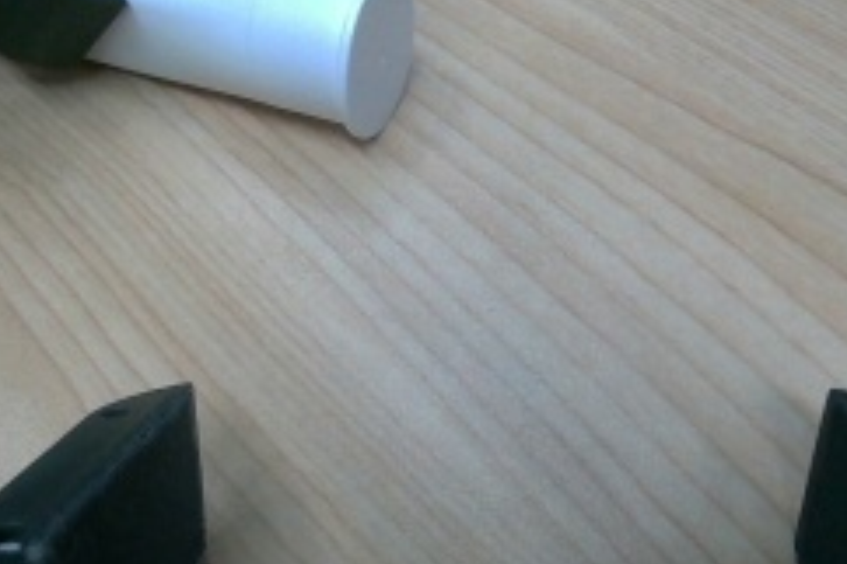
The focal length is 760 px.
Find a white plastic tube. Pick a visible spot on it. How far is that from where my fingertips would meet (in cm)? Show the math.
Where the fingertips would meet: pixel (485, 443), depth ≈ 11.2 cm
White plastic tube: pixel (295, 43), depth ≈ 11.8 cm
Forward = object depth − fingertip depth = 11.8 − 11.2 = 0.6 cm
Right of the fingertips ≈ -2.9 cm
Down from the fingertips ≈ -6.2 cm
Total distance = √(forward² + right² + down²) = √(0.6² + (-2.9)² + (-6.2)²) = 6.9 cm
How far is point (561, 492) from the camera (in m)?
0.104
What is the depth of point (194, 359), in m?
0.114
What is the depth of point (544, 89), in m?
0.141
